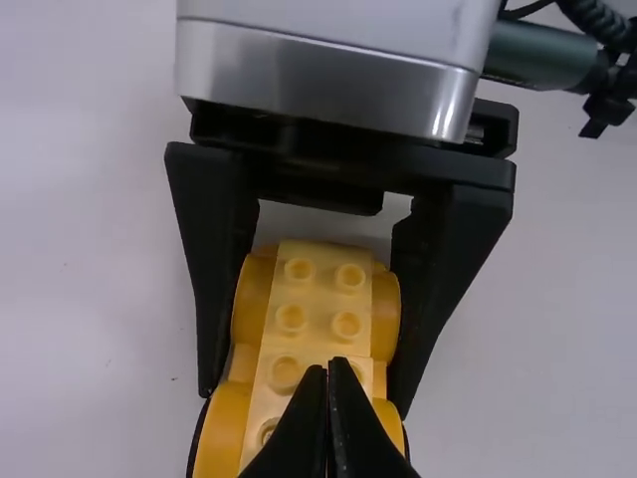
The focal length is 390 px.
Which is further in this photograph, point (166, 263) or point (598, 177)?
point (598, 177)

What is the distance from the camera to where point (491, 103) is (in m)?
0.11

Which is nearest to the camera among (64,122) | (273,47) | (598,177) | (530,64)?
(273,47)

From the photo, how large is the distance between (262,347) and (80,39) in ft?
0.86

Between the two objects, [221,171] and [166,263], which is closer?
[221,171]

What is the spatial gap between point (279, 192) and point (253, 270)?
0.03 meters

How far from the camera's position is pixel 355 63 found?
0.233 feet

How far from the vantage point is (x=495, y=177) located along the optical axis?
0.346 ft

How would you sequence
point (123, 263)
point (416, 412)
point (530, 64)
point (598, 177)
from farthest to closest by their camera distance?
point (598, 177) → point (123, 263) → point (416, 412) → point (530, 64)

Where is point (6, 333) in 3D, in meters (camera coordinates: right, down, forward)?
(-0.117, 0.033, 0.140)

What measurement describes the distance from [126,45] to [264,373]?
0.25 m

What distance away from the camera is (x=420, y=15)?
0.07 m

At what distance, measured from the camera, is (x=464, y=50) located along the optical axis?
0.07m

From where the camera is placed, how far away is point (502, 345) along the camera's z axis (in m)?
0.16

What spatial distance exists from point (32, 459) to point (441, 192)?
14.9cm

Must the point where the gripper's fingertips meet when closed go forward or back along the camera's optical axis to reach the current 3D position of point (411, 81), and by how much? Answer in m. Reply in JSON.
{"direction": "back", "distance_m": 0.024}

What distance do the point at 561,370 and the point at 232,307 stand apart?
0.444 ft

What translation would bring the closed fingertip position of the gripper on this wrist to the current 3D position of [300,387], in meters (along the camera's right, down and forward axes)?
(-0.006, -0.006, -0.017)

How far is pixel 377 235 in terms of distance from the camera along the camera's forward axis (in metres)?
0.19

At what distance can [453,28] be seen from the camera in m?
0.07

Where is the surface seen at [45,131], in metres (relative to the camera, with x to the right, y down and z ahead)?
(-0.147, -0.058, 0.200)

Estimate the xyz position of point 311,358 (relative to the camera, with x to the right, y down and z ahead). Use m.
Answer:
(-0.004, 0.031, 0.103)

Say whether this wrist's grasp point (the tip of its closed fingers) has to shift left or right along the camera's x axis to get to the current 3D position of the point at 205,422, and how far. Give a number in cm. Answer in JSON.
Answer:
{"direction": "left", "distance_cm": 3.1}

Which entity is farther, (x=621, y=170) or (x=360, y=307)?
(x=621, y=170)

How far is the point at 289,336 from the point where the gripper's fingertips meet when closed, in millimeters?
18

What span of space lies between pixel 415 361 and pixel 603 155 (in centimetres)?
21.7

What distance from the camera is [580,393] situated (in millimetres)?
153
